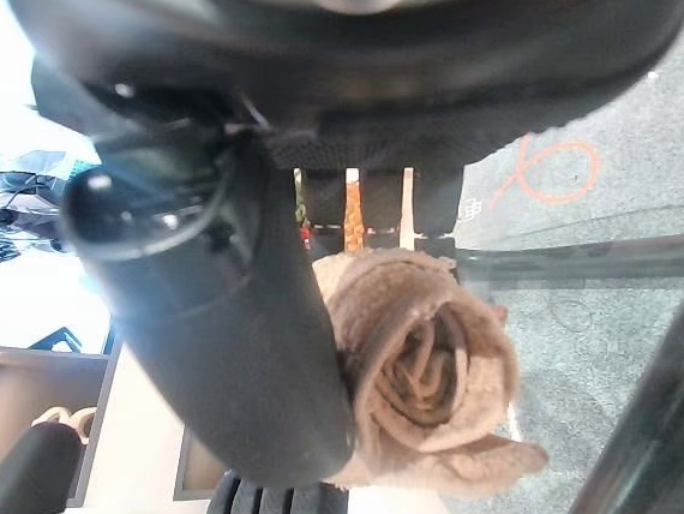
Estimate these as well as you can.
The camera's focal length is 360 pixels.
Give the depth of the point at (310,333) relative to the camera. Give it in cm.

7.3 cm.

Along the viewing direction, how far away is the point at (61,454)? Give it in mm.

Around 133 mm.

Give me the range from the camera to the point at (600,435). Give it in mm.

Close to 464 mm.

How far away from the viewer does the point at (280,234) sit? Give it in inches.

About 2.4 in.

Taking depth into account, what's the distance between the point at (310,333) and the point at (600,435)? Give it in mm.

Best guess: 566 mm.

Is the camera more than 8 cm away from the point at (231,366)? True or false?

False.

